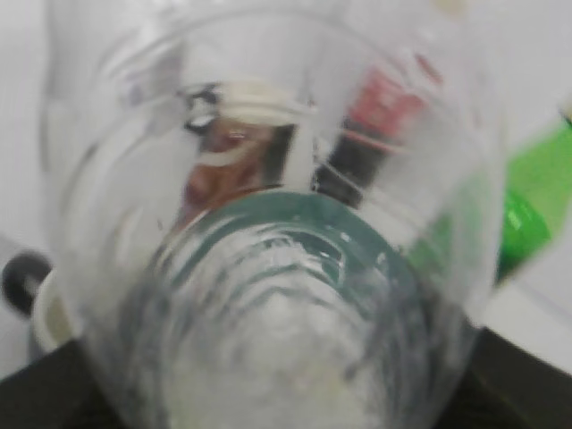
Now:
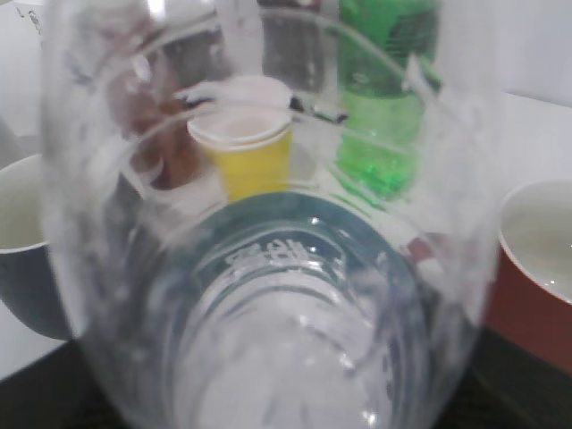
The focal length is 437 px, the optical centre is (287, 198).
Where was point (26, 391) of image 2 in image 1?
on the gripper
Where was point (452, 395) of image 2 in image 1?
on the gripper
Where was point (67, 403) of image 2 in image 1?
on the gripper
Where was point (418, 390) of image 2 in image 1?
on the gripper
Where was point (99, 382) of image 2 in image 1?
on the gripper
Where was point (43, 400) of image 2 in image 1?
on the gripper
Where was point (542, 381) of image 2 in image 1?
on the gripper
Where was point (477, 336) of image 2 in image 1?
on the gripper
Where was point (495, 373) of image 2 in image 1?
on the gripper
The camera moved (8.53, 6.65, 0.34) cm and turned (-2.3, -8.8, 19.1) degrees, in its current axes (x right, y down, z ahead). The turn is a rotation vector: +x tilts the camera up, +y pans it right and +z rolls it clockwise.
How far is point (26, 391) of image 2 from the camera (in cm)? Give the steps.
Match in image 1: it moves with the camera, so can't triangulate
Depth by eye ≈ 6.4 cm
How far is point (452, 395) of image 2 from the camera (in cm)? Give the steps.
Match in image 1: it moves with the camera, so can't triangulate
Depth by eye ≈ 6.4 cm
